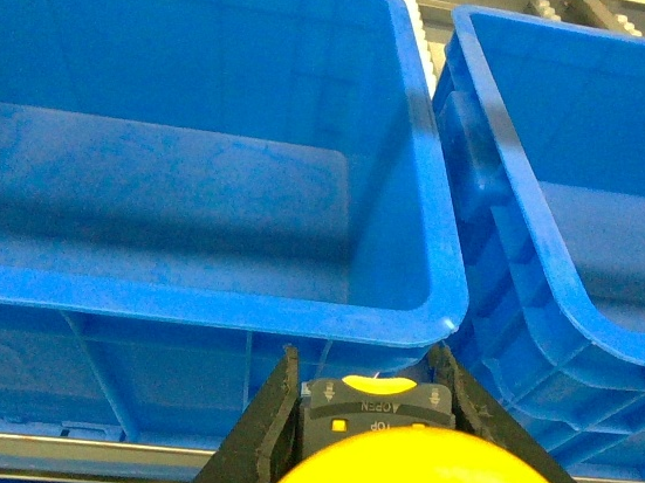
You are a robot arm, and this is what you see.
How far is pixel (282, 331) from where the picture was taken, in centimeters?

Looks like 15.9 centimeters.

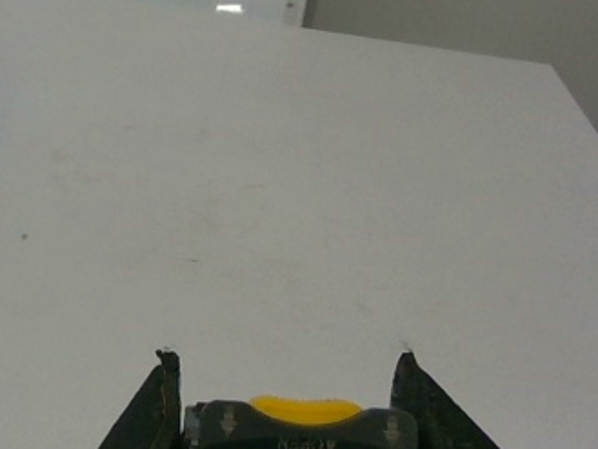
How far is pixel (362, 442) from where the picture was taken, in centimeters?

Looks like 8.8 centimeters.

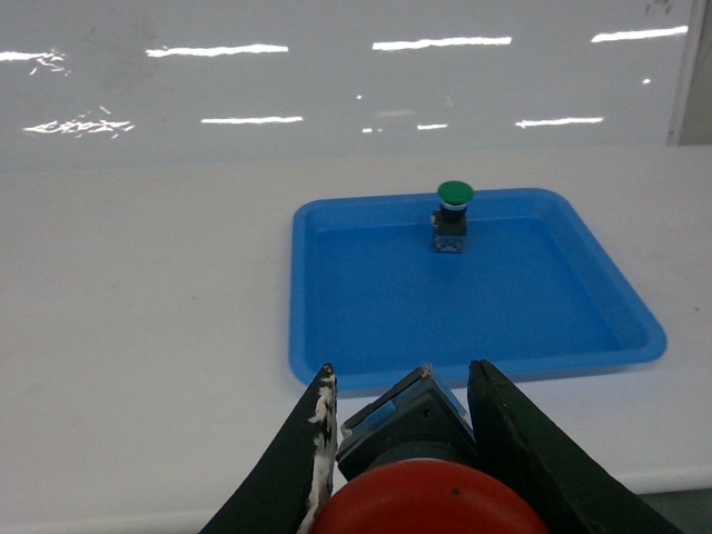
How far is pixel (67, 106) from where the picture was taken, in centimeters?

Looks like 62.4 centimeters.

